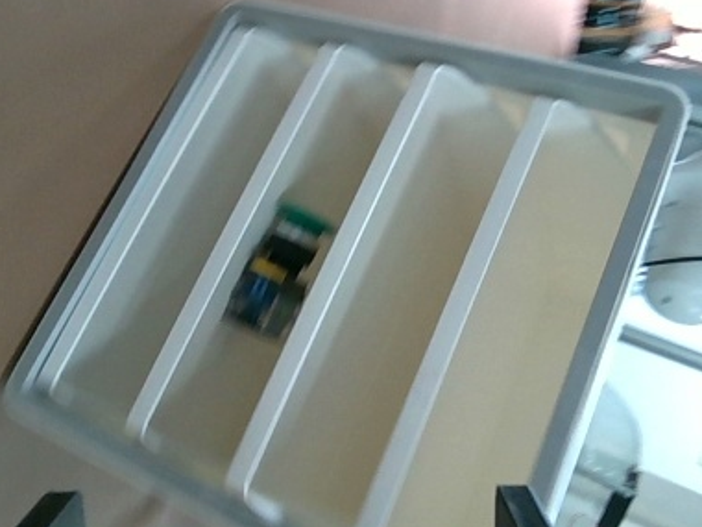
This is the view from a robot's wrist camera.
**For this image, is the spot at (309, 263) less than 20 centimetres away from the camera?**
no

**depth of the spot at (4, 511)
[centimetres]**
43.9 centimetres

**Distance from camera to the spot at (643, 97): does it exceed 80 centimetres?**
no

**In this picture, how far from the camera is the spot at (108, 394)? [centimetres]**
40.6 centimetres

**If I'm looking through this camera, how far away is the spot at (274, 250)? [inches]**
16.6 inches

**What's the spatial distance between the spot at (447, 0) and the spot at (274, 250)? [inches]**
20.9 inches

